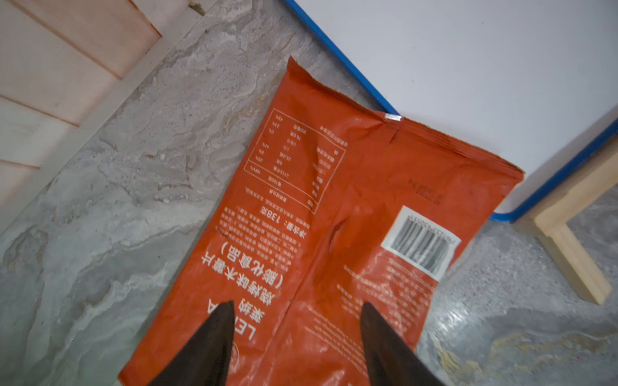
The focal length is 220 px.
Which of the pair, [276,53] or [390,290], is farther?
[276,53]

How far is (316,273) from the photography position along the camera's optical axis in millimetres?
182

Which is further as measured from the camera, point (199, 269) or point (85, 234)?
point (85, 234)

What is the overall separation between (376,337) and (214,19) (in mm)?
271

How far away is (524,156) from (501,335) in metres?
0.132

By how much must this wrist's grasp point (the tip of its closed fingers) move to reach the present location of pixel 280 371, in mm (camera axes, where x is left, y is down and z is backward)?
(14, 89, -83)

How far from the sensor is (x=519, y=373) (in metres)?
0.169

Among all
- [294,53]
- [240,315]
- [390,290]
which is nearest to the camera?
[390,290]

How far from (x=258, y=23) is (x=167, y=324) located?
26.9 centimetres

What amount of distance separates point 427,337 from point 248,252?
16.2 centimetres

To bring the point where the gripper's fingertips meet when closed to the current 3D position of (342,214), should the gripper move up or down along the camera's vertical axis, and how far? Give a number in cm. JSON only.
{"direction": "up", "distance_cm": 3.3}

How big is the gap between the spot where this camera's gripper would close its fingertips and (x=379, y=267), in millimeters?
89

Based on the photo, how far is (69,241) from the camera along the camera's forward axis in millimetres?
209

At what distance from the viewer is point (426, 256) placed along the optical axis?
15.1 cm

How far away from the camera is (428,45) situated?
0.584ft

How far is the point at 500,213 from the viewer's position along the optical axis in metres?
0.164

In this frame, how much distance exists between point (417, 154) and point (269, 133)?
0.384 ft

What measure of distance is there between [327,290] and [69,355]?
9.75 inches

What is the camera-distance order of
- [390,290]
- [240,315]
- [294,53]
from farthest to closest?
[294,53] > [240,315] > [390,290]

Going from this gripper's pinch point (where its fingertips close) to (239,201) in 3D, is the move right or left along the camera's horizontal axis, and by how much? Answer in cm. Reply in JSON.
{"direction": "left", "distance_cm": 5.0}

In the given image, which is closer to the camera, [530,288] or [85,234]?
[530,288]

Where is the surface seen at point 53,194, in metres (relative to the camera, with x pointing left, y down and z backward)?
(0.242, 0.005, -0.215)

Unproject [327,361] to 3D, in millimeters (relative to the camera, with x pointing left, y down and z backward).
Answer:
(-25, 130, -175)

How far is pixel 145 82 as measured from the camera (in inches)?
8.58

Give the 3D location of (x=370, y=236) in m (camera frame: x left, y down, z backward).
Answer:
(-0.055, 0.032, -0.161)

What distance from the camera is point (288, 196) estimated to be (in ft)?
0.604

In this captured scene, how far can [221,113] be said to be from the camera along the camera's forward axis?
20.6cm
